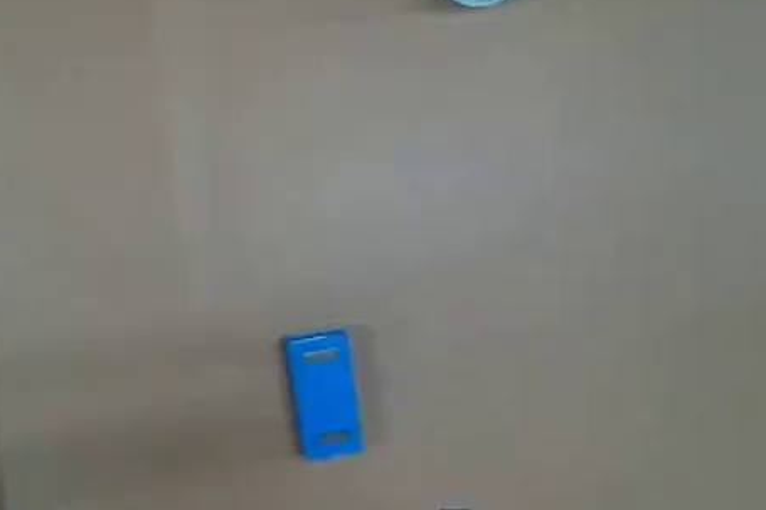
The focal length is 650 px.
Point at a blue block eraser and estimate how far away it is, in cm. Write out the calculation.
Location: (317, 355)
Opposite edges: (314, 333), (334, 457)
Size in the image = √((334 - 314)² + (457 - 333)²) = 126 px
True size ≈ 10.8 cm
Distance from the camera = focal length · true size / size in the image = 650 · 10.8 / 126 = 55.7 cm
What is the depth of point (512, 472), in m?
0.591
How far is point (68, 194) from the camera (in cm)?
58.3
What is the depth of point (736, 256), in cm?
58.1
